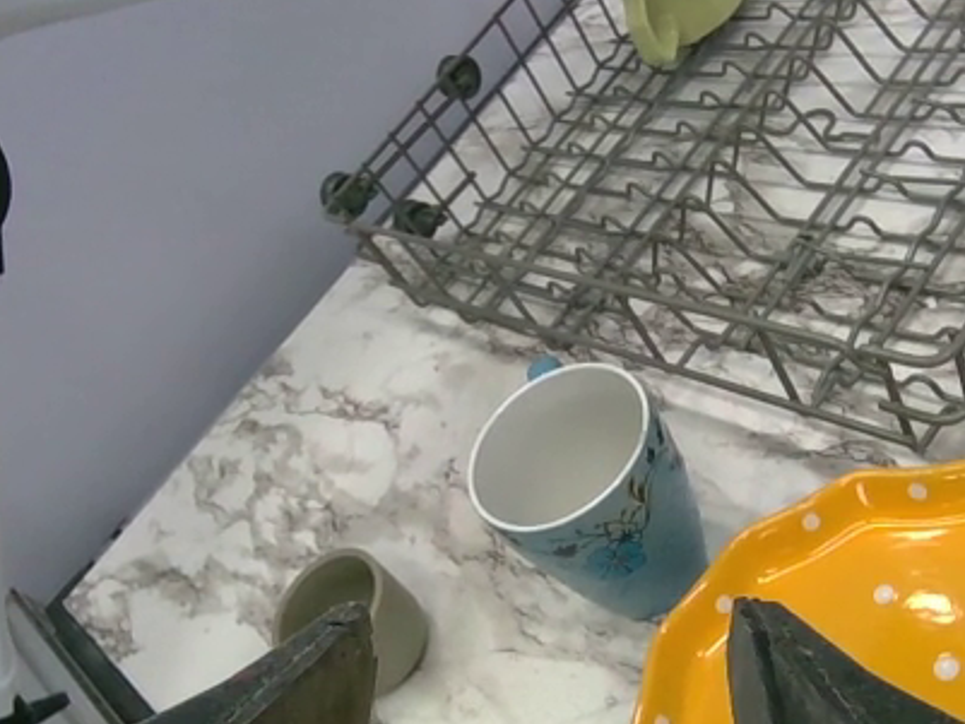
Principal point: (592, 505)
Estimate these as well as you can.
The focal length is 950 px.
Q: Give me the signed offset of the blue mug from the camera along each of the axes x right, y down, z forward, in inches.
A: (-0.3, -0.6, 16.9)
